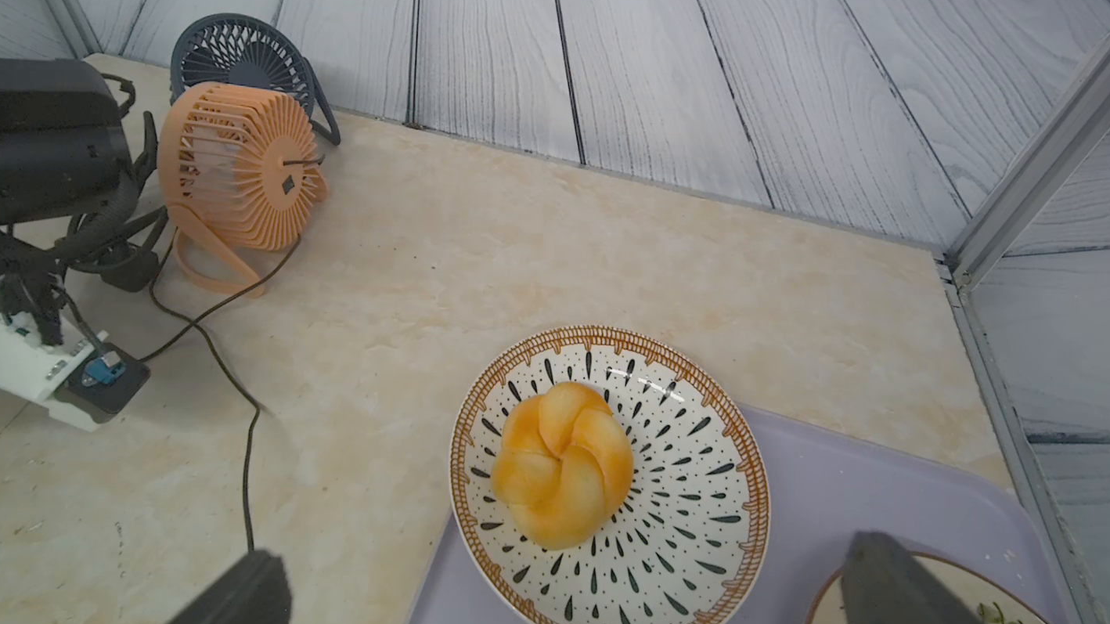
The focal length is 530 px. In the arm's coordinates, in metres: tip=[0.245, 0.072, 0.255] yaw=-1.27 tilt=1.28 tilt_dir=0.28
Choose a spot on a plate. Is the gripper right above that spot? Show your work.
Plate: pixel (751, 463)
Going straight down, the gripper lands: below the picture
Gap right in the picture ≈ 0.146 m
Gap up in the picture ≈ 0.129 m
Picture right, in the arm's axes = (cos(yaw), sin(yaw)) = (cos(-1.27), sin(-1.27)) = (0.296, -0.955)
Picture up, in the arm's axes = (-sin(yaw), cos(yaw)) = (0.955, 0.296)
Move = gap right * picture right + gap up * picture up = 0.146 * (0.296, -0.955) + 0.129 * (0.955, 0.296) = (0.166, -0.101) m
Goal = tip + move = (0.245, 0.072) + (0.166, -0.101) = (0.411, -0.029) m
Length of the move = sqrt(0.166^2 + (-0.101)^2) = 0.194 m
Lined up (within 0.02 m)? 0.194 >= 0.02, so no
